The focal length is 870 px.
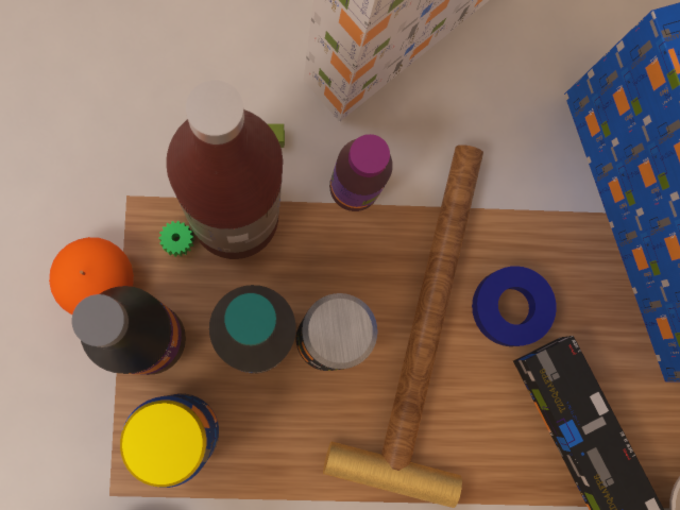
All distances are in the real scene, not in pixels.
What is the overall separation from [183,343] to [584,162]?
0.39m

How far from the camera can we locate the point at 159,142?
75.2cm

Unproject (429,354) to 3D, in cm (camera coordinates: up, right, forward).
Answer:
(-8.2, 7.4, 72.1)

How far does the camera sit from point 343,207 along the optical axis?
0.75 metres

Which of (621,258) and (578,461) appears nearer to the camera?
(578,461)

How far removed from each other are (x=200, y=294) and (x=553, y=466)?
0.33 meters

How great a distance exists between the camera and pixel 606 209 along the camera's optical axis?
0.77 metres

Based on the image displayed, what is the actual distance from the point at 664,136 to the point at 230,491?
0.44m

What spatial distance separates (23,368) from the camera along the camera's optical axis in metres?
0.71

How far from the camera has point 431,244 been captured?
745mm

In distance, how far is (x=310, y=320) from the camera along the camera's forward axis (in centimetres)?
60.7

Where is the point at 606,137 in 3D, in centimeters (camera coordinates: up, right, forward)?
(9.8, 22.1, 73.4)

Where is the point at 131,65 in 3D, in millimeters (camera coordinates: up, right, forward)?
(167, -184, 760)

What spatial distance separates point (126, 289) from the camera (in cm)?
58.6

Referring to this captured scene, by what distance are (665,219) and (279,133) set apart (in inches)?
12.50

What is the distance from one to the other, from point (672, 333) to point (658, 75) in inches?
8.52

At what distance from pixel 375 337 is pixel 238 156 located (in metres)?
0.18

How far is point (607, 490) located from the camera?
70.6cm

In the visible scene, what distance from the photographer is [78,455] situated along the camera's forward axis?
0.71 m
